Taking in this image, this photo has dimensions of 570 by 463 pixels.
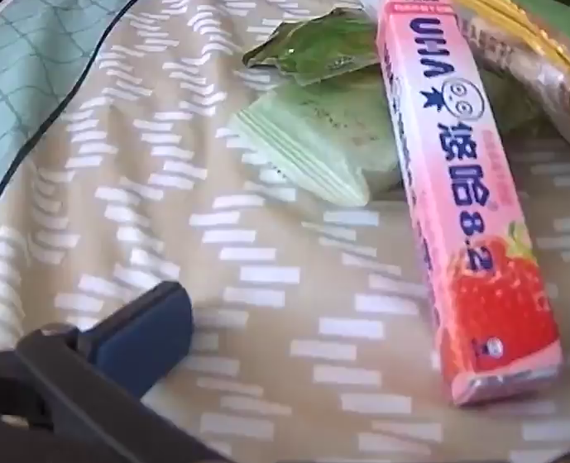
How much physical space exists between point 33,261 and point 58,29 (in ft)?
0.499

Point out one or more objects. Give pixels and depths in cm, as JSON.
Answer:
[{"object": "yellow seal", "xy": [560, 70], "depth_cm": 16.4}, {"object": "patterned bedspread", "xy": [64, 161], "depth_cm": 20.3}, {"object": "pink candy box", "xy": [465, 194], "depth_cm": 13.4}]

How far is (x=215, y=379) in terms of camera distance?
0.143 m

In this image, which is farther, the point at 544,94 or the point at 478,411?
the point at 544,94

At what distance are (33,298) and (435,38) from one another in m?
0.131

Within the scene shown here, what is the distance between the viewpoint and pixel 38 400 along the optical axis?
8.8cm

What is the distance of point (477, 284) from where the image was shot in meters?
0.126

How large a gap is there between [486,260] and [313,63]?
0.355ft

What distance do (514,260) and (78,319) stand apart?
0.110 metres

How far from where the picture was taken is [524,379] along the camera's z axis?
0.121 meters

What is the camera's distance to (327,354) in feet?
0.480

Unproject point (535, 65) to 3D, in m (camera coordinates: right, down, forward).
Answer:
(0.075, -0.049, 0.169)

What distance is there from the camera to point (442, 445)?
128 millimetres

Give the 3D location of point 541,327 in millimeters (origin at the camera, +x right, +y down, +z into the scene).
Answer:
(53, 22, 121)

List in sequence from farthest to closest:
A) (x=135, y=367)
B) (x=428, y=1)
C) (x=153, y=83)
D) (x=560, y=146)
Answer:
(x=153, y=83), (x=560, y=146), (x=428, y=1), (x=135, y=367)

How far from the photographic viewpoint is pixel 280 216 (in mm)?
180

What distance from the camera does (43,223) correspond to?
181 millimetres

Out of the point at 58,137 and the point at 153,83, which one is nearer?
the point at 58,137
